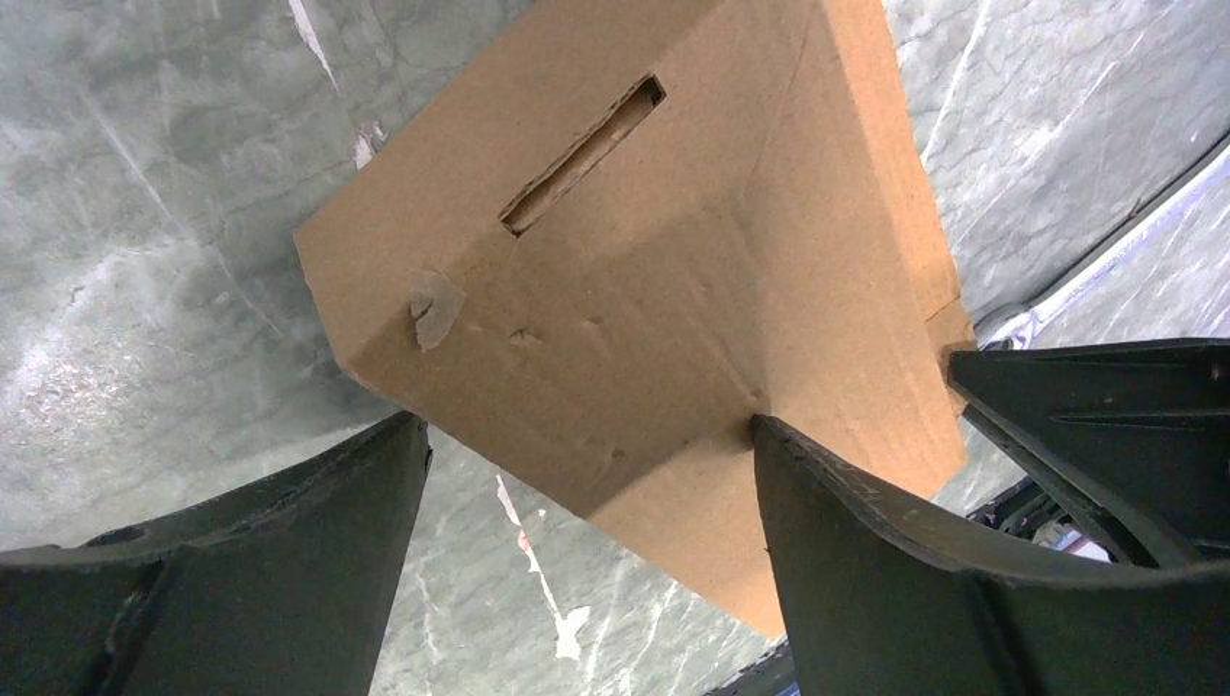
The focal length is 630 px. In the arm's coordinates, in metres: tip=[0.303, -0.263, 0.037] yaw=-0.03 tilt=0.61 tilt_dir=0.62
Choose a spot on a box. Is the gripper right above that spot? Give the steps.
Box: pixel (653, 261)
Spot straight below the gripper: (587, 425)
Offset right in the picture ≈ 0.001 m
Offset up in the picture ≈ 0.050 m
Picture right, in the arm's axes = (cos(yaw), sin(yaw)) = (cos(-0.03), sin(-0.03)) = (1.000, -0.030)
Picture up, in the arm's axes = (-sin(yaw), cos(yaw)) = (0.030, 1.000)
Move = offset right × picture right + offset up × picture up = 0.001 × (1.000, -0.030) + 0.050 × (0.030, 1.000) = (0.003, 0.050) m
New position = tip + move = (0.303, -0.263) + (0.003, 0.050) = (0.306, -0.213) m
Length of the move = √(0.003² + 0.050²) = 0.050 m
Lined up (within 0.02 m)? 0.050 ≥ 0.02, so no
